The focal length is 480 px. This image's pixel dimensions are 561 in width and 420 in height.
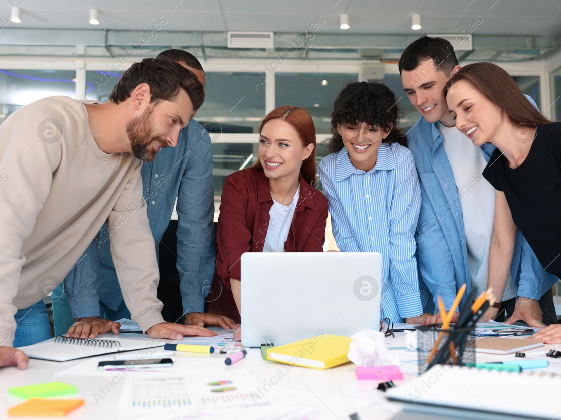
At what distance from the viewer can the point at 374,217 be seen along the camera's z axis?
90.6 inches

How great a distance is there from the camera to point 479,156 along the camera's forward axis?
7.75 feet

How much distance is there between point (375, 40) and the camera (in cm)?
607

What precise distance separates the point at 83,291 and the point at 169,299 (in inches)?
28.0

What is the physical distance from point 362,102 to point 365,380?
164cm

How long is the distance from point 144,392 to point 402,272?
60.4 inches

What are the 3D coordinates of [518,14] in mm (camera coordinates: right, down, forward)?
(2716, -2235, 5422)

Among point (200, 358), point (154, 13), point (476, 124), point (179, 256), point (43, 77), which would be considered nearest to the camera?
point (200, 358)

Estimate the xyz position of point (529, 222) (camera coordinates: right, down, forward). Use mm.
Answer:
(975, 48, 1860)

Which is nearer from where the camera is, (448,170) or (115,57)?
(448,170)

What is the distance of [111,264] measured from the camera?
7.27ft

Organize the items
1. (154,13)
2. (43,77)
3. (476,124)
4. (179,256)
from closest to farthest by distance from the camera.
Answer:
(476,124), (179,256), (154,13), (43,77)

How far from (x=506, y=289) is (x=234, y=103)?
205 inches

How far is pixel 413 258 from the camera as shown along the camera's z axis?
2.20m

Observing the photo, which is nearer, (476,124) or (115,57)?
(476,124)

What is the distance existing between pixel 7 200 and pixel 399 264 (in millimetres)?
1585

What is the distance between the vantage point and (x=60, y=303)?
7.15ft

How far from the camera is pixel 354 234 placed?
2319 millimetres

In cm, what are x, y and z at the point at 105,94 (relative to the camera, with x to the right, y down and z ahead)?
(-244, -161, 670)

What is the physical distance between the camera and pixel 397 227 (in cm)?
225

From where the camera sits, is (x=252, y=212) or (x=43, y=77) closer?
(x=252, y=212)

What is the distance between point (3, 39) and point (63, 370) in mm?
6351

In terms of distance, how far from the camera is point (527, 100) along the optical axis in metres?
1.89
